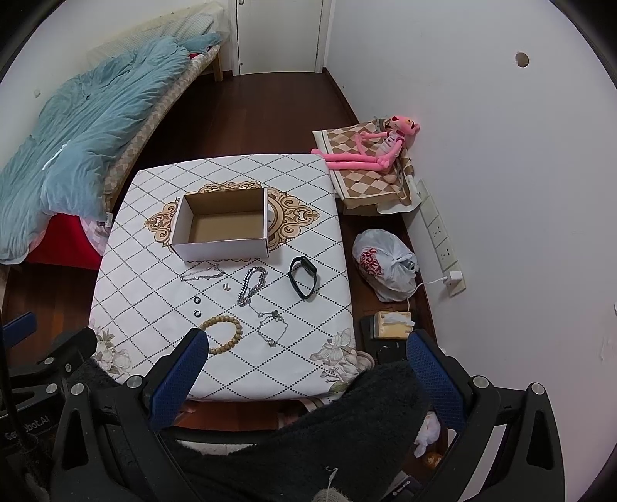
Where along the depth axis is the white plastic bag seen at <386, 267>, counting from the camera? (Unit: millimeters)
766
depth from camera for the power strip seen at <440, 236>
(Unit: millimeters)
730
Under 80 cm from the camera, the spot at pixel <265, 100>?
no
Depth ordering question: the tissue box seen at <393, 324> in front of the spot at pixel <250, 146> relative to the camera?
yes
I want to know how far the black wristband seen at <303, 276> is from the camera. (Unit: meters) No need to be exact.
0.45
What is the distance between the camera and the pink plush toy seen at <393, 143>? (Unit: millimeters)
809
